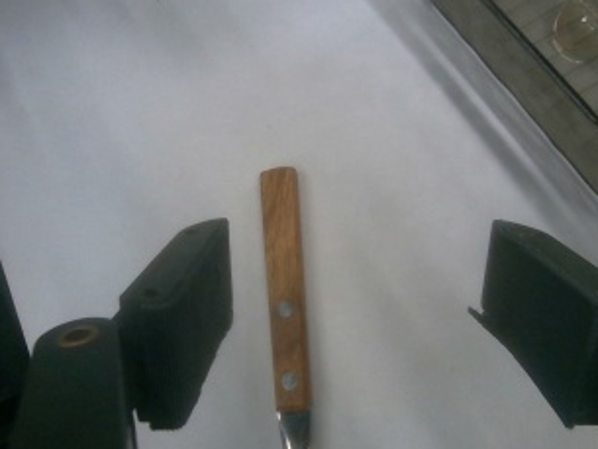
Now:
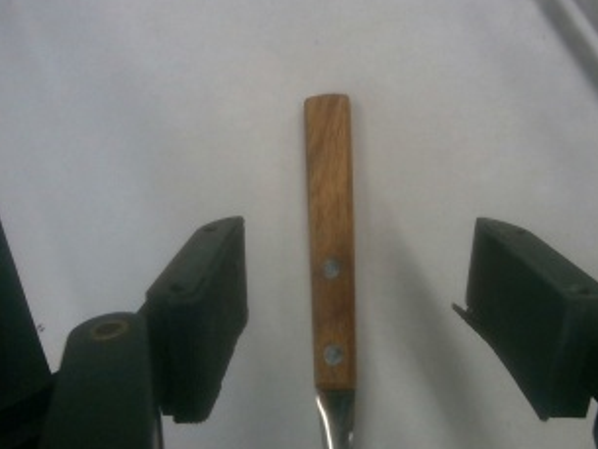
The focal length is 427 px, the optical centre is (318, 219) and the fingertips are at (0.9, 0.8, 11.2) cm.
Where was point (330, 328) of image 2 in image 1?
[286, 358]
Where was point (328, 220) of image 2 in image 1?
[281, 269]
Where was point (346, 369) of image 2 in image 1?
[301, 393]
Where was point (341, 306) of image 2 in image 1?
[294, 339]
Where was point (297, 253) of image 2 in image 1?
[258, 299]
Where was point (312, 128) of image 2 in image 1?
[266, 195]
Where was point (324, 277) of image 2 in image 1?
[280, 316]
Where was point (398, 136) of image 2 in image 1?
[338, 196]
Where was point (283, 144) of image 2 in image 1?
[244, 209]
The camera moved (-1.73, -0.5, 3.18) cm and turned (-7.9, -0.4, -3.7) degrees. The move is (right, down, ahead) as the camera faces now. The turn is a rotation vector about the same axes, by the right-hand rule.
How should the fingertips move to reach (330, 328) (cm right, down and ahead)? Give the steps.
Same point in image 1: (286, 358)
Lens distortion: small
With the camera's turn undone = (286, 358) rotated by (7.9, 0.4, 3.7) degrees = (283, 293)
Disparity in x = 283 − 330 = -47 px
Pixels from centre = 283 − 318 = -35 px
Depth = (focal length × move right − pixels from centre × move ahead) ÷ disparity = (427 × (-1.73) − (-35) × 3.18) ÷ (-47) = (-738.71 − (-111.3)) ÷ (-47) = -627.41 ÷ (-47) = 13.3 cm
Right of the camera = (x − centre x) × depth ÷ focal length = (330 − 318) × 13.3 ÷ 427 = 0.4 cm
Down from the camera = (y − centre y) × depth ÷ focal length = (328 − 219) × 13.3 ÷ 427 = 3.4 cm
Offset = (right, down, depth) − fingertips = (0.4, 3.4, 13.3) − (0.9, 0.8, 11.2) = (-0.5, 2.6, 2.1) cm
Between the fingers? no
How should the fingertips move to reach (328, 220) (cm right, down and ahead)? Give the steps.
Same point in image 1: (281, 269)
Lens distortion: small
With the camera's turn undone = (281, 269) rotated by (7.9, 0.4, 3.7) degrees = (283, 208)
Disparity in x = 283 − 328 = -45 px
Pixels from centre = 283 − 318 = -35 px
Depth = (focal length × move right − pixels from centre × move ahead) ÷ disparity = (427 × (-1.73) − (-35) × 3.18) ÷ (-45) = (-738.71 − (-111.3)) ÷ (-45) = -627.41 ÷ (-45) = 13.9 cm
Right of the camera = (x − centre x) × depth ÷ focal length = (328 − 318) × 13.9 ÷ 427 = 0.3 cm
Down from the camera = (y − centre y) × depth ÷ focal length = (220 − 219) × 13.9 ÷ 427 = 0.0 cm
Offset = (right, down, depth) − fingertips = (0.3, 0.0, 13.9) − (0.9, 0.8, 11.2) = (-0.6, -0.8, 2.7) cm
Between the fingers? no
